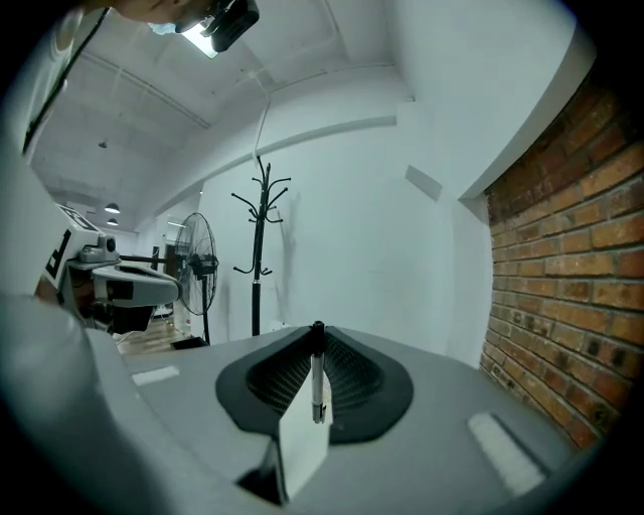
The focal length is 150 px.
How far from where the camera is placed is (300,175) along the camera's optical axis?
41.63 inches

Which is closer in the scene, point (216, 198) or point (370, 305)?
point (370, 305)

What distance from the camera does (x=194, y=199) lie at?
229.2cm

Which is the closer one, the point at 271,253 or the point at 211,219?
the point at 271,253

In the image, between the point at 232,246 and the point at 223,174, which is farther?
the point at 223,174

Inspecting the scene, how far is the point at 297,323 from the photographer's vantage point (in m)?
0.941

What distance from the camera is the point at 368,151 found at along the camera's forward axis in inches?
34.76

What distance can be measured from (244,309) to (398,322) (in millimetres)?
1109

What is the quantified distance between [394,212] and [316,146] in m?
0.788

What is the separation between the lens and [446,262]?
23.36 inches

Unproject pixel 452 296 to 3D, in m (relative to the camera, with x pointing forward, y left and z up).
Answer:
(0.532, -0.593, -0.189)

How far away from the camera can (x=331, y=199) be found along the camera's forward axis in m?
0.945

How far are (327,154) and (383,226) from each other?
26.47 inches

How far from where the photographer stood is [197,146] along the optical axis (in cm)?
187.0

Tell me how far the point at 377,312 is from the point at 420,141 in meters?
0.996

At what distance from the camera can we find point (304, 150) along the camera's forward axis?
1.075m

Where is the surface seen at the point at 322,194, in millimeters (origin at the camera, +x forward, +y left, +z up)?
(971, -29, 392)
